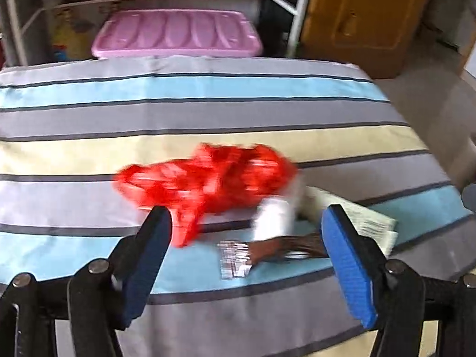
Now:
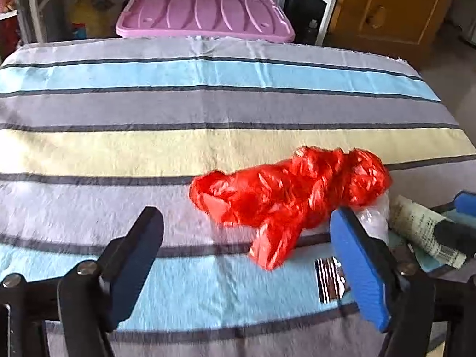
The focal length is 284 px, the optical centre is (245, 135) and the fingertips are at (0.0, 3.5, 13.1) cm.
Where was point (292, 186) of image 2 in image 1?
[195, 176]
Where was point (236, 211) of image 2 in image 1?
[150, 197]
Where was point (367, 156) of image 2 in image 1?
[265, 150]
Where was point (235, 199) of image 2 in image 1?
[148, 187]
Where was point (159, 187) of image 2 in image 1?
[102, 182]
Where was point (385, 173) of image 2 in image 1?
[286, 165]
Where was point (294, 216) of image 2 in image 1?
[195, 202]
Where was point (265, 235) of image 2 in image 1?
[176, 218]
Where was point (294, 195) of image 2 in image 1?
[196, 184]
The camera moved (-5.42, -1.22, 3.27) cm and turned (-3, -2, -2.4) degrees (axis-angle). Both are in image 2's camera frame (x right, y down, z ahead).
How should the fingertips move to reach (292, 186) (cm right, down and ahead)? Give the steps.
Same point in image 1: (195, 176)
Lens distortion: small
Without the rotation = (195, 176) rotated by (3, 2, 2.4) degrees = (204, 159)
Parallax in x = 204 − 292 = -88 px
Pixels from centre = 204 − 245 = -41 px
Depth = (focal length × move right − pixels from centre × move ahead) ÷ parallax = (284 × (-5.42) − (-41) × 3.27) ÷ (-88) = (-1539.28 − (-134.07)) ÷ (-88) = -1405.21 ÷ (-88) = 16.0 cm
Right of the camera = (x − centre x) × depth ÷ focal length = (292 − 245) × 16.0 ÷ 284 = 2.6 cm
Down from the camera = (y − centre y) × depth ÷ focal length = (186 − 135) × 16.0 ÷ 284 = 2.9 cm
Offset = (right, down, depth) − fingertips = (2.6, 2.9, 16.0) − (0.0, 3.5, 13.1) = (2.6, -0.6, 2.9) cm
Between the fingers? no
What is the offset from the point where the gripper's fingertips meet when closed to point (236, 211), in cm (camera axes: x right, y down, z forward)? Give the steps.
Same point in image 1: (150, 197)
Lens distortion: too large to triangulate
Depth ≈ 15.1 cm
Right of the camera = (x − centre x) × depth ÷ focal length = (236 − 245) × 15.1 ÷ 284 = -0.5 cm
Down from the camera = (y − centre y) × depth ÷ focal length = (211 − 135) × 15.1 ÷ 284 = 4.0 cm
Offset = (right, down, depth) − fingertips = (-0.5, 4.0, 15.1) − (0.0, 3.5, 13.1) = (-0.5, 0.5, 2.0) cm
Between the fingers? no
